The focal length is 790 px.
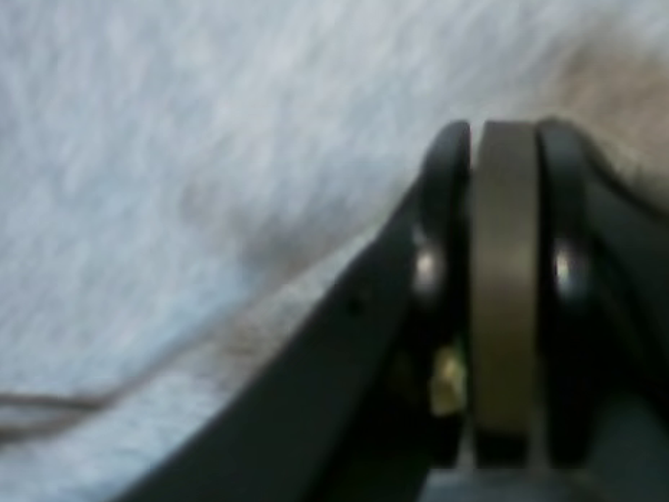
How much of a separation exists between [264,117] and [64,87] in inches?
1.89

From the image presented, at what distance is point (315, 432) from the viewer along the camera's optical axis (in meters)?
0.07

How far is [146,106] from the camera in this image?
0.614ft

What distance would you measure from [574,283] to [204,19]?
118mm

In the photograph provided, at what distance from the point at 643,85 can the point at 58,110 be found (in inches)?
5.09

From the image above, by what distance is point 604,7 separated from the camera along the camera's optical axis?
5.67 inches

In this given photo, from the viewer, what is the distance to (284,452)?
0.07 m

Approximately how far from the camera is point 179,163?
187 mm

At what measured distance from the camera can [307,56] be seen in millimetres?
169

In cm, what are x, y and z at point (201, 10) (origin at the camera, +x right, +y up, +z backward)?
(-2.6, 5.0, -17.6)

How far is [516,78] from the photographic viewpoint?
0.15m

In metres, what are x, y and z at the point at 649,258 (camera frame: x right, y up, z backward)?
(0.035, -0.001, -0.084)

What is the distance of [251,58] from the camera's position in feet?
0.57

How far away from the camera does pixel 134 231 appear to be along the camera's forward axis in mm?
196

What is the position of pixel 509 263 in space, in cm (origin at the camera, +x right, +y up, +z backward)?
(2.0, -0.1, -8.6)
